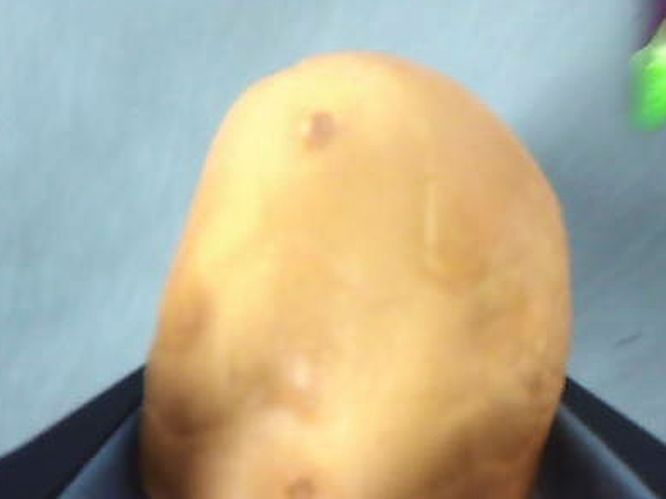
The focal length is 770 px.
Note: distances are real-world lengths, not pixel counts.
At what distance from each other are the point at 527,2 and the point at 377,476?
0.243 meters

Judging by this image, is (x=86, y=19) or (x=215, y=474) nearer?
(x=215, y=474)

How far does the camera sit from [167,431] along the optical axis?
9.3 centimetres

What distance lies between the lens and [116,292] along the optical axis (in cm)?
28.2

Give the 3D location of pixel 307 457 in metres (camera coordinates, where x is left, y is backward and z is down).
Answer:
(0.003, -0.080, 0.021)

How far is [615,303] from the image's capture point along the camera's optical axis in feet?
0.902

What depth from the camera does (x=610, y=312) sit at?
0.275 m

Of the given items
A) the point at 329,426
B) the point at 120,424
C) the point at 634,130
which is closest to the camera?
the point at 329,426

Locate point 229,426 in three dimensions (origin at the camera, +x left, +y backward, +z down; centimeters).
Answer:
(1.1, -8.4, 1.9)

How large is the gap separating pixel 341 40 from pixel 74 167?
11.0 centimetres

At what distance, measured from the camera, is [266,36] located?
11.23 inches

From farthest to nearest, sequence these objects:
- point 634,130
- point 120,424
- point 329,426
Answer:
point 634,130 → point 120,424 → point 329,426

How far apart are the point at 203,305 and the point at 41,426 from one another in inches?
8.72

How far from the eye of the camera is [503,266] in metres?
0.090

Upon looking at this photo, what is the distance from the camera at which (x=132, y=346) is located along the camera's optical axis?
0.280 m

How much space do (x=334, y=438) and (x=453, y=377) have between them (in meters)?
0.015

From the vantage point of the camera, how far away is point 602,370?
0.898 feet

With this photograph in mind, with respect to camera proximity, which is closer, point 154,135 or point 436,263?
point 436,263

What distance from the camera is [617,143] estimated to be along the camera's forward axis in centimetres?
27.8

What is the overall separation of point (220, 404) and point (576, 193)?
0.726 ft

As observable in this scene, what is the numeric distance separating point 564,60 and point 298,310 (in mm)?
230

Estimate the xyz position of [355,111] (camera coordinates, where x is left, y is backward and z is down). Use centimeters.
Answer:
(-0.3, -9.2, -1.7)
